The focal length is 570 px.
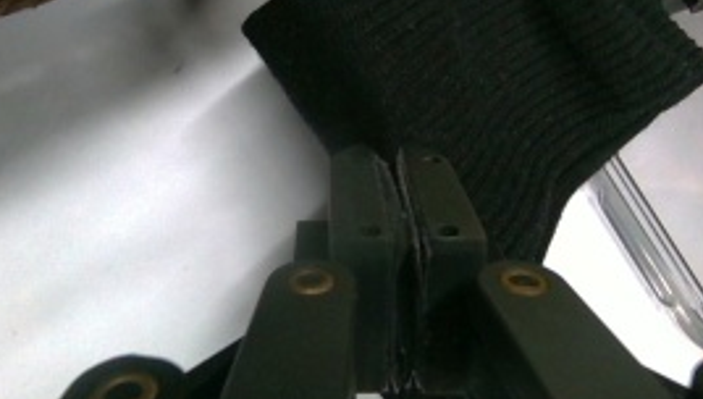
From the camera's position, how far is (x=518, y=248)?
0.11 meters

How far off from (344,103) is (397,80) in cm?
1.1

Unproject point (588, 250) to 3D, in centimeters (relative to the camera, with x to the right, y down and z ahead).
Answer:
(7.1, 1.5, 17.5)

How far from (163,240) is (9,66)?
4.8 cm

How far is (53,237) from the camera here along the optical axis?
4.42 inches

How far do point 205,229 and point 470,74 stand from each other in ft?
0.22

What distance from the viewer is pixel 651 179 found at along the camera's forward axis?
0.634 feet

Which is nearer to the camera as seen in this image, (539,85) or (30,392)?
(30,392)

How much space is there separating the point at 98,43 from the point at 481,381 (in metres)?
0.10

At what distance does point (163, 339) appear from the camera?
0.390 feet

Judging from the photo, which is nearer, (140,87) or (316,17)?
(316,17)

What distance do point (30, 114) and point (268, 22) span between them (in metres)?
0.05

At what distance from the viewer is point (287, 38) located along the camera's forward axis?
101 mm

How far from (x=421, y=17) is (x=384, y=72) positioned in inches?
0.70

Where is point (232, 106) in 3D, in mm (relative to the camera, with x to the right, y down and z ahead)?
(-28, -22, 133)

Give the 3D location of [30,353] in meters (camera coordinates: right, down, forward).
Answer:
(-0.061, 0.029, 0.108)

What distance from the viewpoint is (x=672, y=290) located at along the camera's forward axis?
0.606 ft

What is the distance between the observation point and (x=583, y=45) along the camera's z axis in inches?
5.38

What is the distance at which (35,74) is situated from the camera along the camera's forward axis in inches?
4.50

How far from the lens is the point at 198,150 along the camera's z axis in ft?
0.42
